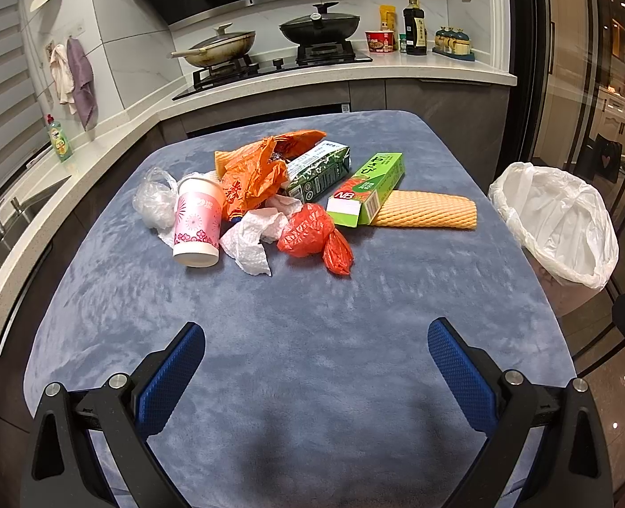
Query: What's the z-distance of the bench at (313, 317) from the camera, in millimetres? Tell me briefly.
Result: In camera coordinates, the bench at (313, 317) has a depth of 226 millimetres.
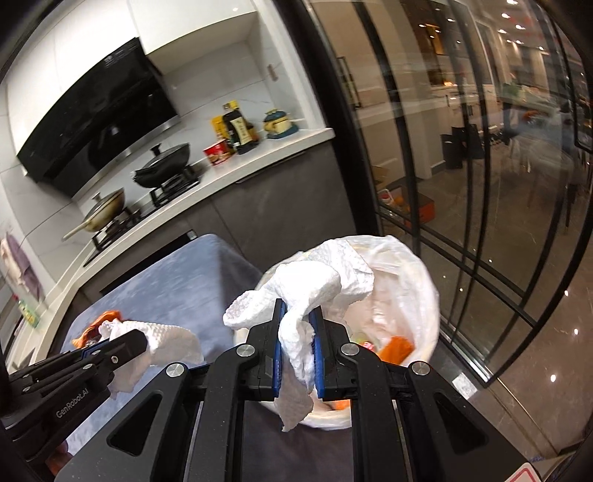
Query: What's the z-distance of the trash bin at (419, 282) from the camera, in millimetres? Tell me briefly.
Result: In camera coordinates, the trash bin at (419, 282) has a depth of 244 millimetres.
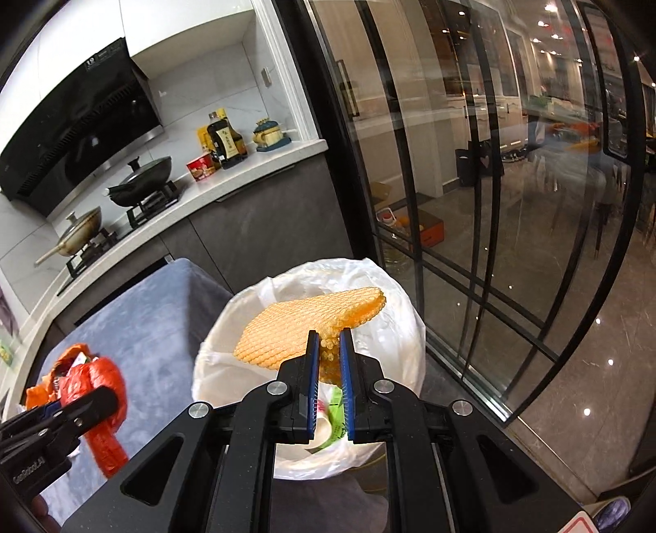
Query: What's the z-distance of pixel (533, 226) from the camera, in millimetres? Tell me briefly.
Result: In camera coordinates, pixel (533, 226) has a depth of 342 millimetres.
